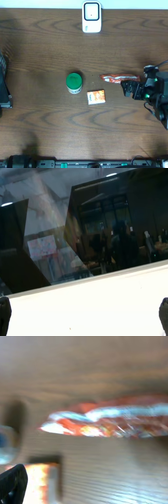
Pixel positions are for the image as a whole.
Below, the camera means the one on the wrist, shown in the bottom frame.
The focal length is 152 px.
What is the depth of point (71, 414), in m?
0.218
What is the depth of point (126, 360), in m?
0.201
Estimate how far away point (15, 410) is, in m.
0.293
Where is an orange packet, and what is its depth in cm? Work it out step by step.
Location: (120, 422)
Endpoints: (115, 399), (115, 437)
Size in pixels = 437 - 399 = 38 px
True size ≈ 4.8 cm
Distance from the camera = focal length × true size / size in pixels = 152 × 4.8 / 38 = 19.2 cm
